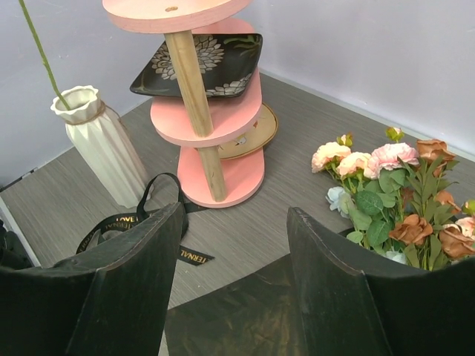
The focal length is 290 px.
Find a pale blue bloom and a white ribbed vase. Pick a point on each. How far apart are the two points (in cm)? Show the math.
Pale blue bloom: at (338, 198), depth ≈ 51.0 cm
White ribbed vase: at (101, 140), depth ≈ 45.1 cm
Gap across the image ≈ 40.1 cm
Depth gap = 51.0 − 45.1 = 5.9 cm
Distance = √(gap across the image² + depth gap²) = √(40.1² + 5.9²) = 40.5 cm
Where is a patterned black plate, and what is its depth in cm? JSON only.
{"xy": [228, 57], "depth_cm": 51.2}
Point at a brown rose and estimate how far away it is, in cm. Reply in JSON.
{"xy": [410, 231], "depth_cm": 38.3}
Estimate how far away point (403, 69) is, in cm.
58.9
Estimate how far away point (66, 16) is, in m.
0.639
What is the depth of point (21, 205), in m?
0.622
